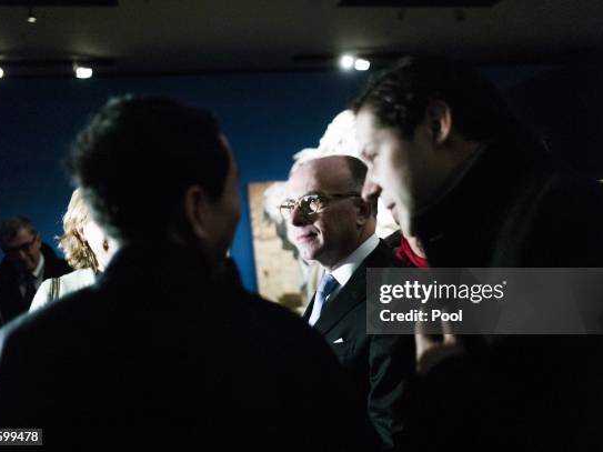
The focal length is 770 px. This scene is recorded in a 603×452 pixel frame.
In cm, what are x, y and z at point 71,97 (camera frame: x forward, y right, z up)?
(559, -166, 93)

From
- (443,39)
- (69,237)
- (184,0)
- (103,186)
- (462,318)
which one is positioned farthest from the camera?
(443,39)

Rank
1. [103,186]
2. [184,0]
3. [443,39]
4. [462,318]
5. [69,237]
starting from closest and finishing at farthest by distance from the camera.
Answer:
[103,186] < [462,318] < [69,237] < [184,0] < [443,39]

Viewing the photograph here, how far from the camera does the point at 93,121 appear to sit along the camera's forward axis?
110 cm

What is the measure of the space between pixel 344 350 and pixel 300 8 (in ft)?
10.5

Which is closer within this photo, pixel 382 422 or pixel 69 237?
pixel 382 422

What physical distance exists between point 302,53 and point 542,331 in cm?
457

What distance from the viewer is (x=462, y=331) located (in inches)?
51.5

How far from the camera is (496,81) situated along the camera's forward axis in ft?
20.4

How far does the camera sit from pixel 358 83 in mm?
5904

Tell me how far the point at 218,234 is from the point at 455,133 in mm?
503

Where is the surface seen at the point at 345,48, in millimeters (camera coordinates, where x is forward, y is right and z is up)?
(5377, 309, 1235)

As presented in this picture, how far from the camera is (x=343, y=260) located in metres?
2.13

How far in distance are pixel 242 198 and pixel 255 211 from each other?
0.63 ft

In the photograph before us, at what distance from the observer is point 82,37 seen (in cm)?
483

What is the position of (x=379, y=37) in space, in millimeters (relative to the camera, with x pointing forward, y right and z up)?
(5177, 521, 1264)

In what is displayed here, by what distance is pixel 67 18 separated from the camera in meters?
4.46

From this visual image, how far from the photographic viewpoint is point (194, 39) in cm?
504

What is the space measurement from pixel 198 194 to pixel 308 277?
4.49 metres

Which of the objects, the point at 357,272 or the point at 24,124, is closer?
the point at 357,272

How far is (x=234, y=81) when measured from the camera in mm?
5839

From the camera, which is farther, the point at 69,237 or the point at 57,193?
the point at 57,193

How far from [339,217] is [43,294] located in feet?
3.41
